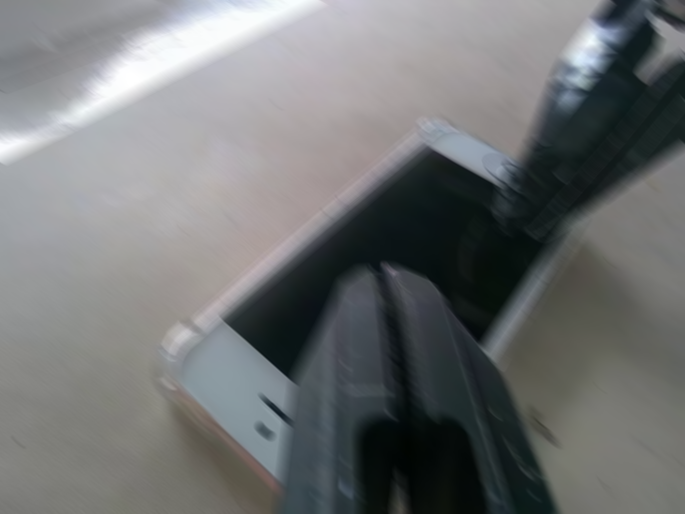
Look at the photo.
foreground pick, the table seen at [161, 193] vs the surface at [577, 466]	surface at [577, 466]
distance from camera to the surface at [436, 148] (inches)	6
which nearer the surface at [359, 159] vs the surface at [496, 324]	surface at [496, 324]
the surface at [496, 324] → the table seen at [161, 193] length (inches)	4
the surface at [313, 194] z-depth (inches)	5
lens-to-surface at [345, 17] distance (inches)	8
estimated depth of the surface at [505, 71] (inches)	8
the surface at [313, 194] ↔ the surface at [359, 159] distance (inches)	1
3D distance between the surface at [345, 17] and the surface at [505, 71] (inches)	3
